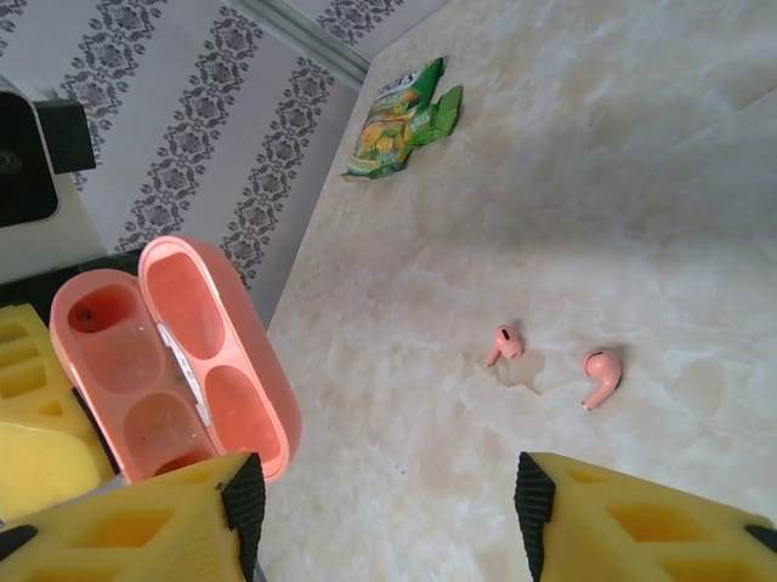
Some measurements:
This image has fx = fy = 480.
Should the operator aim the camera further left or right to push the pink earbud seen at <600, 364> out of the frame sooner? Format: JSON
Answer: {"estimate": "left"}
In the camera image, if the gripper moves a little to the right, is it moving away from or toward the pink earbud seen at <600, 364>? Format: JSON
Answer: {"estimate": "toward"}
